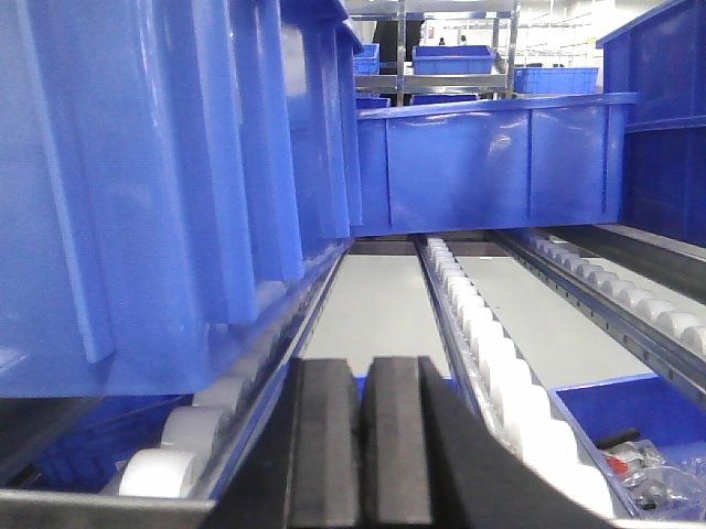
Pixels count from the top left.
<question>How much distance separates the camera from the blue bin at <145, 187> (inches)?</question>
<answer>7.5 inches</answer>
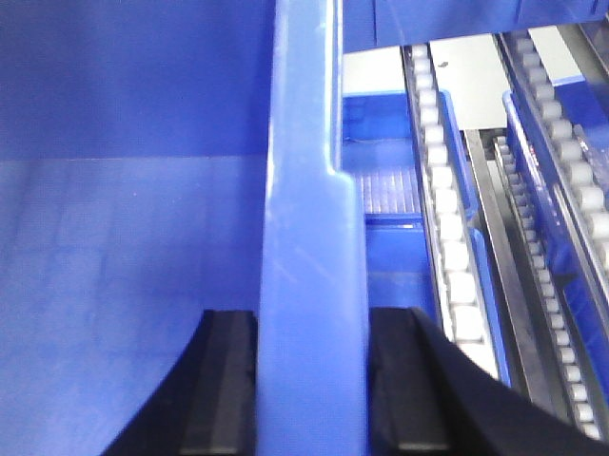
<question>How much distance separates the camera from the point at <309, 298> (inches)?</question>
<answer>3.8 inches</answer>
